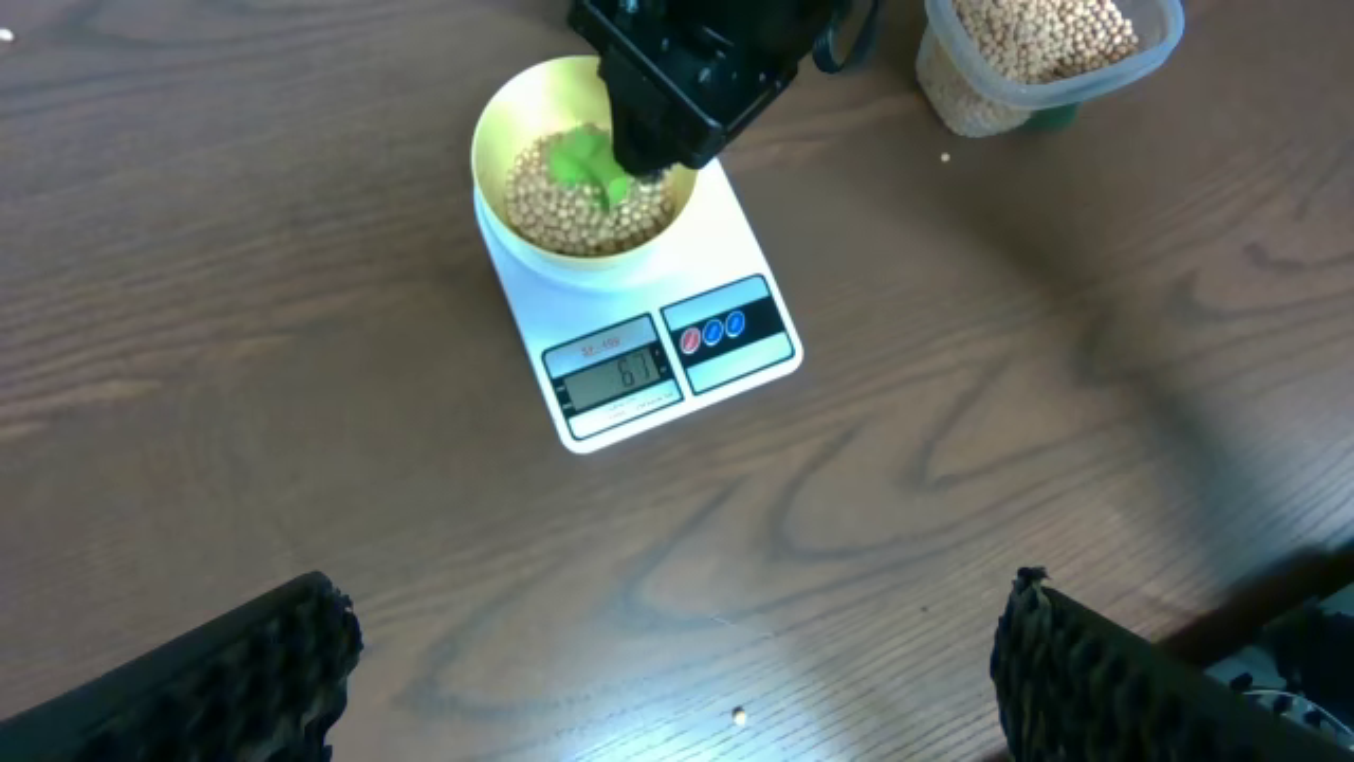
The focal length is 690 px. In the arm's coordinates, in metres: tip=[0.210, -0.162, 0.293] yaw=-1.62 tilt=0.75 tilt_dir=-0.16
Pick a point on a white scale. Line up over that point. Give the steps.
White scale: pixel (656, 337)
Going straight down, the gripper lands at: (620, 596)
Error right in the image ≈ 0.015 m
Error up in the image ≈ 0.143 m
Image right, in the arm's axes = (cos(yaw), sin(yaw)) = (cos(-1.62), sin(-1.62)) = (-0.049, -0.999)
Image up, in the arm's axes = (-sin(yaw), cos(yaw)) = (0.999, -0.049)
Move = error right * image right + error up * image up = 0.015 * (-0.049, -0.999) + 0.143 * (0.999, -0.049) = (0.142, -0.022) m
Target = tip + move = (0.210, -0.162) + (0.142, -0.022) = (0.352, -0.184) m
Distance to move = sqrt(0.142^2 + (-0.022)^2) = 0.144 m
Lined up already (within 0.02 m)? 0.144 >= 0.02, so no
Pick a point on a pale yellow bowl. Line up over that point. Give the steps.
Pale yellow bowl: pixel (546, 102)
Going straight down, the gripper lands at: (620, 596)
Error right in the image ≈ -0.053 m
Error up in the image ≈ 0.262 m
Image right, in the arm's axes = (cos(yaw), sin(yaw)) = (cos(-1.62), sin(-1.62)) = (-0.049, -0.999)
Image up, in the arm's axes = (-sin(yaw), cos(yaw)) = (0.999, -0.049)
Move = error right * image right + error up * image up = -0.053 * (-0.049, -0.999) + 0.262 * (0.999, -0.049) = (0.264, 0.040) m
Target = tip + move = (0.210, -0.162) + (0.264, 0.040) = (0.474, -0.122) m
Distance to move = sqrt(0.264^2 + 0.040^2) = 0.267 m
Lined up already (within 0.02 m)? 0.267 >= 0.02, so no
